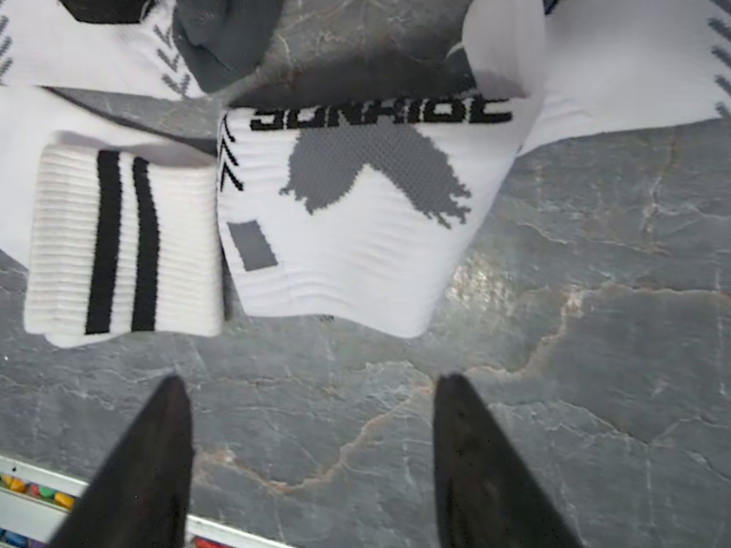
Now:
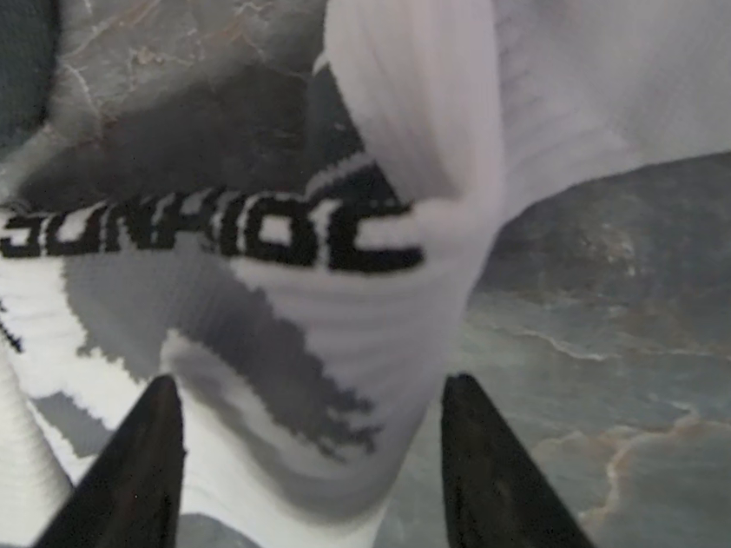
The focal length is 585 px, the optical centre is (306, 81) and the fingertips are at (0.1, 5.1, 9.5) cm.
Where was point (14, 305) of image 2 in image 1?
[246, 161]
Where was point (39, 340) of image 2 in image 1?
[256, 183]
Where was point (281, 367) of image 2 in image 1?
[427, 176]
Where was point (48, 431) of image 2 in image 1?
[229, 252]
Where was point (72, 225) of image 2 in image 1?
[305, 113]
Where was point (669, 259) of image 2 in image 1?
[608, 188]
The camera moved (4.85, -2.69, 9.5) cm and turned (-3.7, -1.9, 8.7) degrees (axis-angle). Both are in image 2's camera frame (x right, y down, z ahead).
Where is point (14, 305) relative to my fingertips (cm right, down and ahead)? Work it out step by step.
Match in image 1: (246, 161)
Lens distortion: small
Without the rotation = (246, 161) rotated by (3.7, 1.9, -8.7) degrees = (276, 129)
Parallax in x = 276 - 14 = 262 px
Pixels from centre = 276 - 306 = -30 px
Depth = (focal length * move right - pixels from centre * move ahead) / parallax = (585 * 4.85 - (-30) * 9.5) / 262 = (2837.25 - (-285)) / 262 = 3122.25 / 262 = 11.9 cm
Right of the camera: about -6.0 cm
Down from the camera: about 4.3 cm
From the fingertips = (right, down, depth) - fingertips = (-6.0, 4.3, 11.9) - (0.1, 5.1, 9.5) = (-6.1, -0.8, 2.4) cm
Would the fingertips close on that exact spot? no
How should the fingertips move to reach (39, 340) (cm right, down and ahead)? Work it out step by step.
Match in image 1: (256, 183)
Lens distortion: small
Without the rotation = (256, 183) rotated by (3.7, 1.9, -8.7) degrees = (289, 149)
Parallax in x = 289 - 39 = 250 px
Pixels from centre = 289 - 306 = -17 px
Depth = (focal length * move right - pixels from centre * move ahead) / parallax = (585 * 4.85 - (-17) * 9.5) / 250 = (2837.25 - (-161.5)) / 250 = 2998.75 / 250 = 12.0 cm
Right of the camera: about -5.5 cm
Down from the camera: about 5.0 cm
From the fingertips = (right, down, depth) - fingertips = (-5.5, 5.0, 12.0) - (0.1, 5.1, 9.5) = (-5.6, -0.1, 2.5) cm
Would the fingertips close on that exact spot? no
